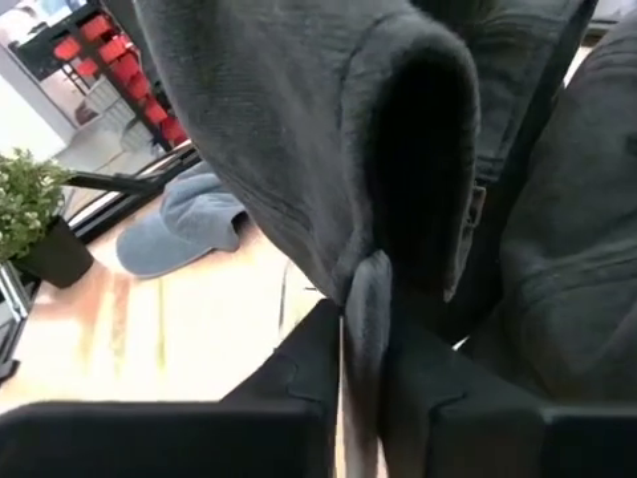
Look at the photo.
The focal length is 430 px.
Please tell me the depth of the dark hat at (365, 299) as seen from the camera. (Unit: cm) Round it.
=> 8
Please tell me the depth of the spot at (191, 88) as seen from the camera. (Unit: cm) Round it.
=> 11
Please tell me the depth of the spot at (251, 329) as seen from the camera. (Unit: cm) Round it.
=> 35
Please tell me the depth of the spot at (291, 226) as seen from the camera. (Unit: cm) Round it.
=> 11
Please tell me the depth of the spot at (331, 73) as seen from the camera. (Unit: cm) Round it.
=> 8
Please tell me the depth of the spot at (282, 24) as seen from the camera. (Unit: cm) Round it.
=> 9
